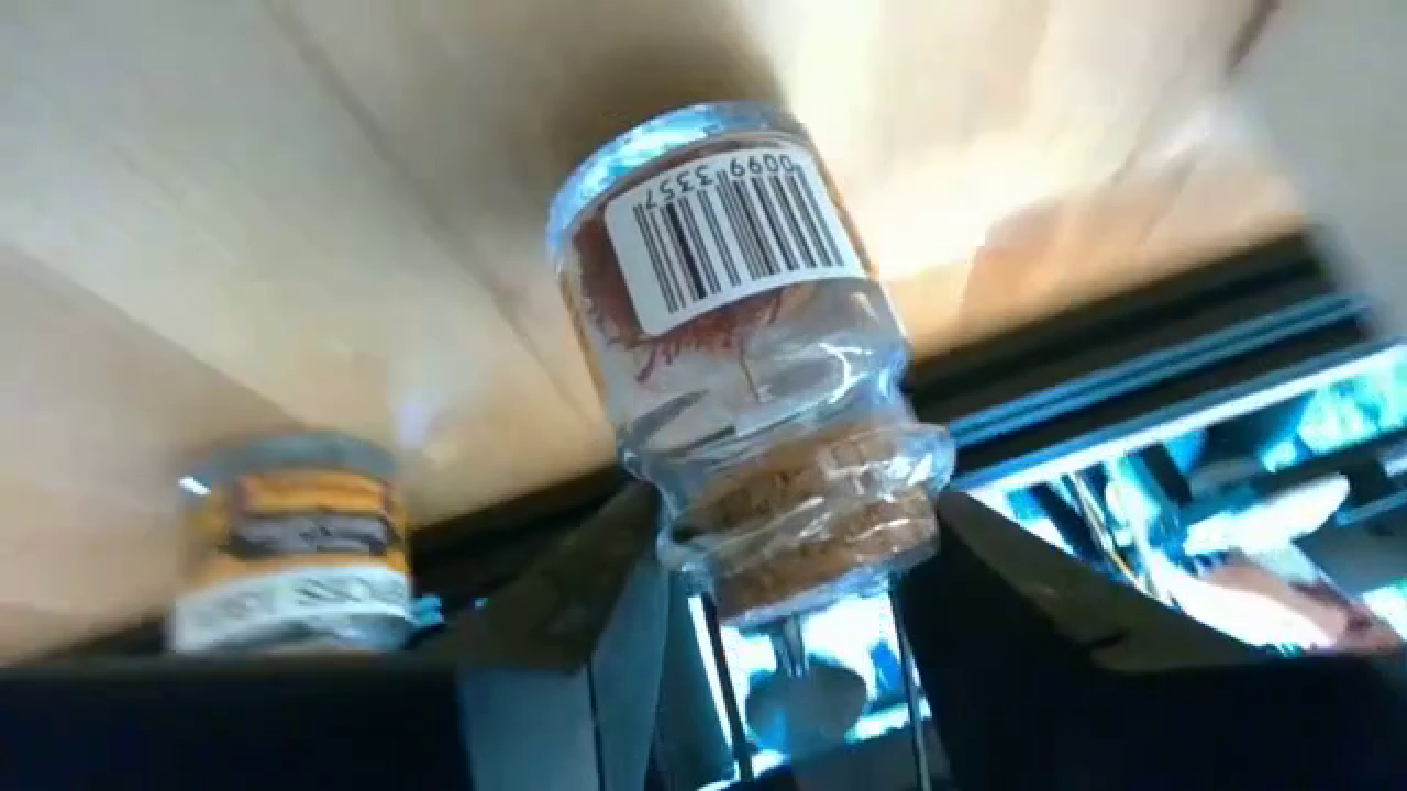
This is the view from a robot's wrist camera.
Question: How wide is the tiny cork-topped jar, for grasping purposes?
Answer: 38 mm

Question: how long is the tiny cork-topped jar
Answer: 60 mm

